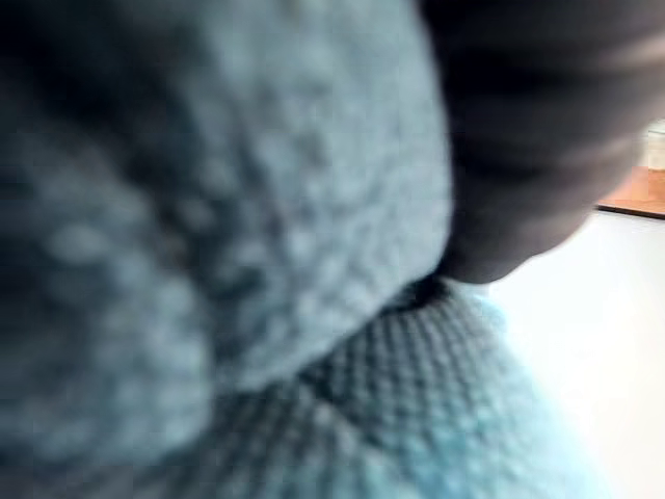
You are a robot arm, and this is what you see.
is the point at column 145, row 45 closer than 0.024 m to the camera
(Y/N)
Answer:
N.
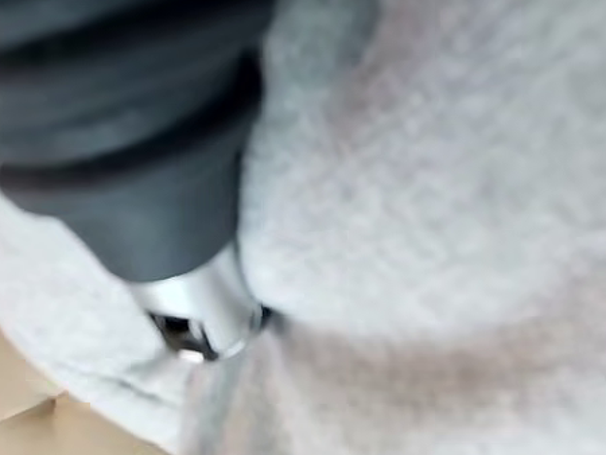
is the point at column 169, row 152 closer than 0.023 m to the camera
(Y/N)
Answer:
N.
